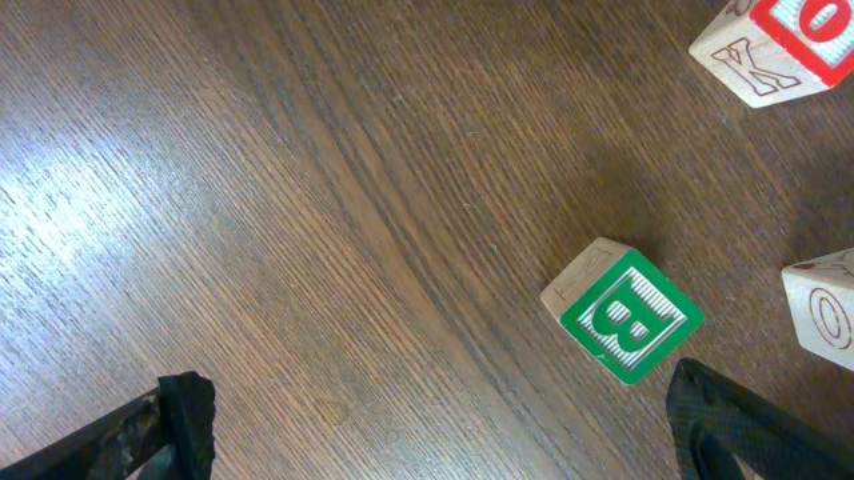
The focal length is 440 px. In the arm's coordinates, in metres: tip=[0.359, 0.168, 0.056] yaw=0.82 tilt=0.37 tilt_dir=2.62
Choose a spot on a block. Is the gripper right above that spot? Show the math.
Block: at (775, 46)
Spot straight below the gripper: (440, 316)
Error right in the image ≈ 0.091 m
Error up in the image ≈ 0.085 m
Image right, in the arm's axes = (cos(yaw), sin(yaw)) = (cos(0.82), sin(0.82)) = (0.682, 0.731)
Image up, in the arm's axes = (-sin(yaw), cos(yaw)) = (-0.731, 0.682)
Move = error right × image right + error up × image up = 0.091 × (0.682, 0.731) + 0.085 × (-0.731, 0.682) = (0.000, 0.124) m
Target = tip + move = (0.359, 0.168) + (0.000, 0.124) = (0.359, 0.292) m
Distance to move = √(0.000² + 0.124²) = 0.124 m
Lined up (within 0.02 m)? 0.124 ≥ 0.02, so no
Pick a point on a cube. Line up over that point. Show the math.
Cube: at (817, 279)
Spot straight below the gripper: (440, 316)
Error right in the image ≈ 0.117 m
Error up in the image ≈ 0.019 m
Image right, in the arm's axes = (cos(yaw), sin(yaw)) = (cos(0.82), sin(0.82)) = (0.682, 0.731)
Image up, in the arm's axes = (-sin(yaw), cos(yaw)) = (-0.731, 0.682)
Move = error right × image right + error up × image up = 0.117 × (0.682, 0.731) + 0.019 × (-0.731, 0.682) = (0.066, 0.098) m
Target = tip + move = (0.359, 0.168) + (0.066, 0.098) = (0.425, 0.266) m
Distance to move = √(0.066² + 0.098²) = 0.118 m
Lined up before the move (within 0.02 m)? 0.118 ≥ 0.02, so no
